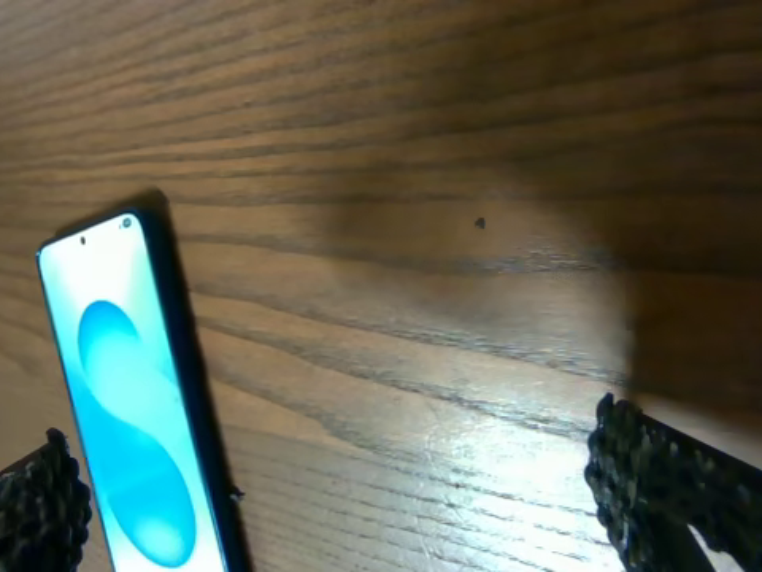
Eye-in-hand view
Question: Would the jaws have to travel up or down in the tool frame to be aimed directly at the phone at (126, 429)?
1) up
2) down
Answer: 2)

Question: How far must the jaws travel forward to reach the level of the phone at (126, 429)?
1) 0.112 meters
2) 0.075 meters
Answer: 2)

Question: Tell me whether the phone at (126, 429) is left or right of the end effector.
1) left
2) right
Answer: 1)

